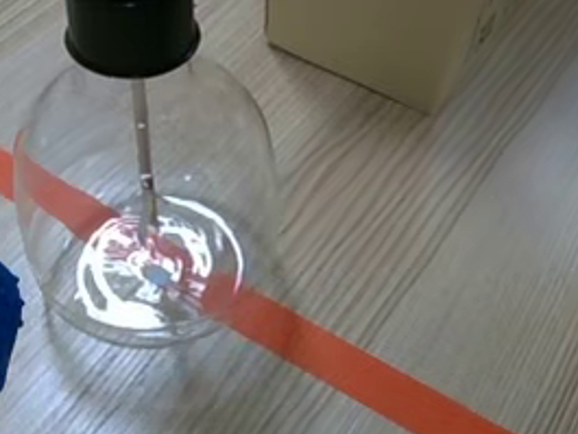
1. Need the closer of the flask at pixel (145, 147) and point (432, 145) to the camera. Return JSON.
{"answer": "flask at pixel (145, 147)"}
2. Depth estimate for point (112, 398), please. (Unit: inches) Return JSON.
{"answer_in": 12.1}
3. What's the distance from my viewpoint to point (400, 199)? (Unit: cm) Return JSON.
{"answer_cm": 37.8}
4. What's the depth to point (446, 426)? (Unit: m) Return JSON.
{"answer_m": 0.307}
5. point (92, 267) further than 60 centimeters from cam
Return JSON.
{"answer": false}
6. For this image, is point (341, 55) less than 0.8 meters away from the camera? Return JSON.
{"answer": true}
